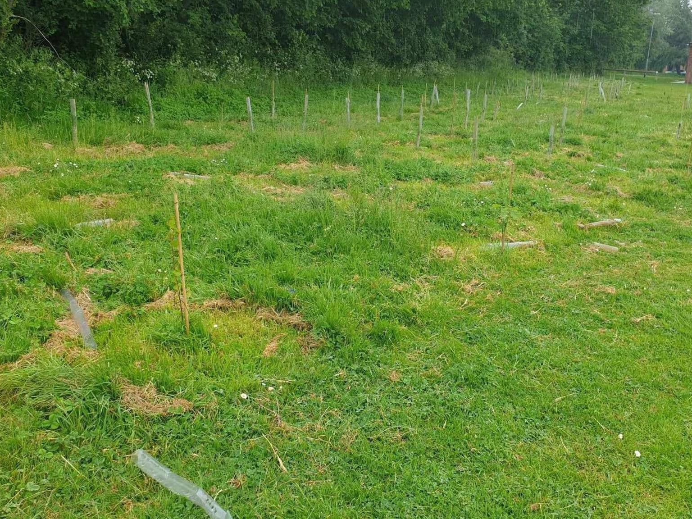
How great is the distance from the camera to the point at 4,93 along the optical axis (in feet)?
32.0

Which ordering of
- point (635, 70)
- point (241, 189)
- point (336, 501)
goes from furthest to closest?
1. point (635, 70)
2. point (241, 189)
3. point (336, 501)

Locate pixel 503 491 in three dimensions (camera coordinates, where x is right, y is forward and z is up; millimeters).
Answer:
(845, 2832, -1247)

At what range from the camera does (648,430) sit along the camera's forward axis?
3212mm

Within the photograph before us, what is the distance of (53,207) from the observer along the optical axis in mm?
5795

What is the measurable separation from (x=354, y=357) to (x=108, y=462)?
1.68 m

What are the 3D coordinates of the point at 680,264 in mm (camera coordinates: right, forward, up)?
(3734, 5737, -57)

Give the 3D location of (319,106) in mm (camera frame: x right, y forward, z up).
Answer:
(-679, 14406, 4082)

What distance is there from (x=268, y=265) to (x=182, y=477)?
7.89ft

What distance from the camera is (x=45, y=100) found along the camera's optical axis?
1015cm

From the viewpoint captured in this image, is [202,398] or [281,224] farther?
[281,224]

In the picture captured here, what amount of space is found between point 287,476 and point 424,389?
1157 mm

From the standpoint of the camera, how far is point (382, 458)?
3058mm

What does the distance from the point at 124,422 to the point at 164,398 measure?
0.87ft

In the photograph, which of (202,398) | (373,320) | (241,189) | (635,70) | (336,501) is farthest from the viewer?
(635,70)

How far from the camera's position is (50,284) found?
4517 mm

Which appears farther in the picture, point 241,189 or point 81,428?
point 241,189

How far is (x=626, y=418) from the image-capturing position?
3321mm

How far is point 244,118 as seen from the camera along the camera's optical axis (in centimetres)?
1243

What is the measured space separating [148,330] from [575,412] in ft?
9.76

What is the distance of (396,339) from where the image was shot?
165 inches

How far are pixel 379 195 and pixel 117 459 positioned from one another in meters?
4.65

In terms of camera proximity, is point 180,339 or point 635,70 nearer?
point 180,339
